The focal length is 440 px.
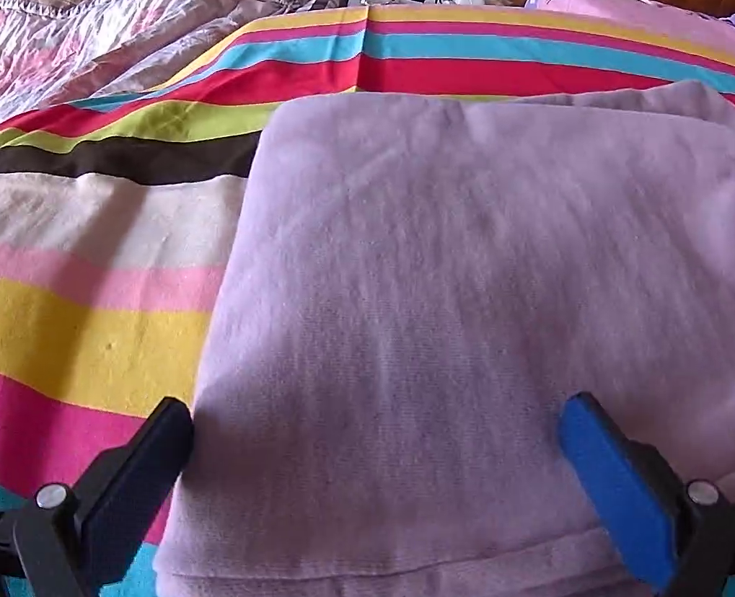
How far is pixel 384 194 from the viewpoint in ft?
0.50

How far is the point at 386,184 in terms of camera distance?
0.509 feet

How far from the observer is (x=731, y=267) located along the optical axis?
0.13m

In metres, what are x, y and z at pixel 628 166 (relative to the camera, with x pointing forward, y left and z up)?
(0.161, -0.111, 0.055)

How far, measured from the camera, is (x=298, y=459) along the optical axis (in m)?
0.10

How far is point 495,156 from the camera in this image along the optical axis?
16.6 cm

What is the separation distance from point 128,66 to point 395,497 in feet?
3.10

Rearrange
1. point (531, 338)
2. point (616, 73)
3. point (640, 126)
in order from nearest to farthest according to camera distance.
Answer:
point (531, 338), point (640, 126), point (616, 73)

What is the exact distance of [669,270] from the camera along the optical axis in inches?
5.26

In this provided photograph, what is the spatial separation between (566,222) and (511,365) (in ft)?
0.21

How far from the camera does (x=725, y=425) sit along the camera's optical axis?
96 millimetres

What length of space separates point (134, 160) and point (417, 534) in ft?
0.79

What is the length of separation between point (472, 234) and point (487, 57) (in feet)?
0.78

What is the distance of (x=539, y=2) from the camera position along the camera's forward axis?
3.360ft

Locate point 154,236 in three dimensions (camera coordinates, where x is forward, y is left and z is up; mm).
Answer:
(193, 101, 28)

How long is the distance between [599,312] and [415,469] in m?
0.07

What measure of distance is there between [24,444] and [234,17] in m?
1.10

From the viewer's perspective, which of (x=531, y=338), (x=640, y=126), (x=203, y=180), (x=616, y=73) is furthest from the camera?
(x=616, y=73)

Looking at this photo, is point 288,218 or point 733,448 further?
point 288,218

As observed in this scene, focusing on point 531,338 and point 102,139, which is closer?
point 531,338

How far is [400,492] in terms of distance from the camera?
9.7 cm

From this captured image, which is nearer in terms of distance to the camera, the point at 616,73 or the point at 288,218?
the point at 288,218

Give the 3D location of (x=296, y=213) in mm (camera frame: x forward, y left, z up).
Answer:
(147, 24, 29)
